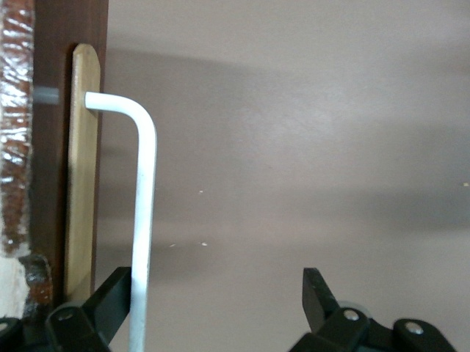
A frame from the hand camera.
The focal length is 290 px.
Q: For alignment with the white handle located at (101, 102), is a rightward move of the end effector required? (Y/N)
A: N
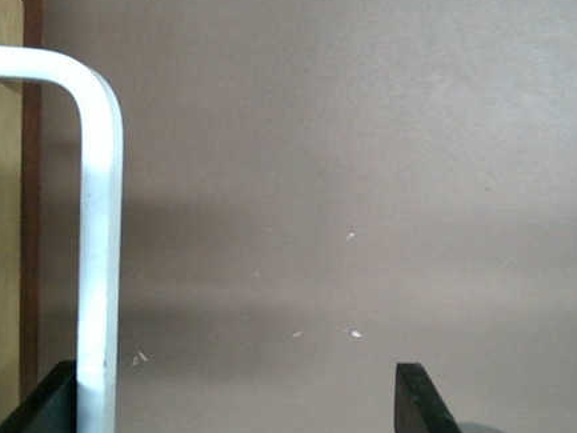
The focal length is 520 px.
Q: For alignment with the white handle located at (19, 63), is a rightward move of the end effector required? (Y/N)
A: N
